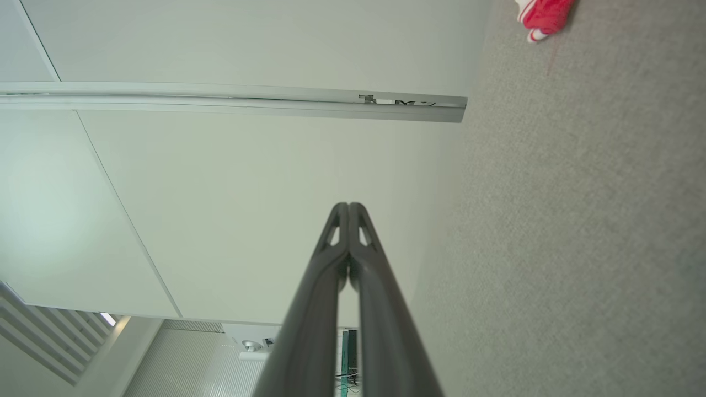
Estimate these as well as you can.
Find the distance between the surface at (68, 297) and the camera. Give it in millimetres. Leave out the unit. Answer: 1124
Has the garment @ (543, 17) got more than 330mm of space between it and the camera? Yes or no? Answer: no
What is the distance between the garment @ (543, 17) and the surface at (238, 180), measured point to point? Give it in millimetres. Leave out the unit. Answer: 771
